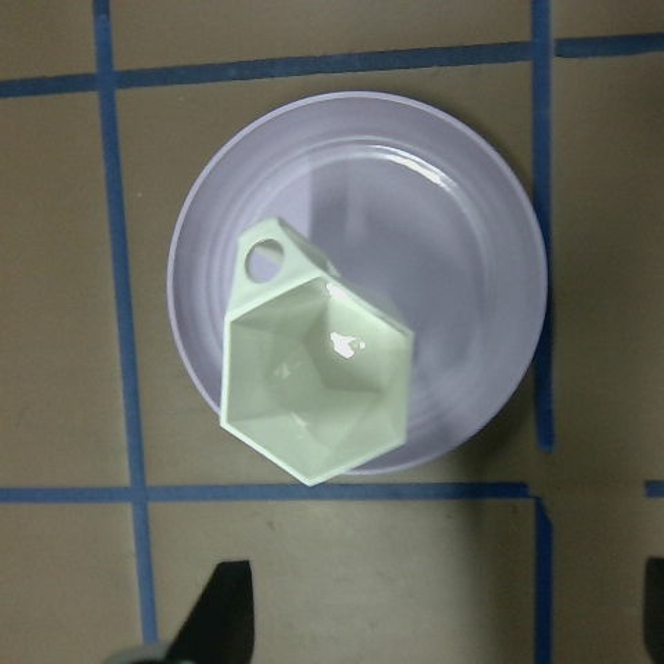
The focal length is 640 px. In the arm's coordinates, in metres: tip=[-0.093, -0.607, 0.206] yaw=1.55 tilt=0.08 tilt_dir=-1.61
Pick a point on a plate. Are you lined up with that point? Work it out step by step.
Plate: at (421, 215)
Where the gripper would land: (452, 401)
Gap right in the image: about -0.017 m
Gap up in the image: about 0.102 m
Image right, in the arm's axes = (cos(yaw), sin(yaw)) = (cos(1.55), sin(1.55)) = (0.021, 1.000)
Image up, in the arm's axes = (-sin(yaw), cos(yaw)) = (-1.000, 0.021)
Move = gap right * image right + gap up * image up = -0.017 * (0.021, 1.000) + 0.102 * (-1.000, 0.021) = (-0.102, -0.015) m
New position = tip + move = (-0.093, -0.607) + (-0.102, -0.015) = (-0.195, -0.622) m
Length of the move = sqrt((-0.102)^2 + (-0.015)^2) = 0.103 m
Lined up (within 0.02 m)? 0.103 >= 0.02, so no
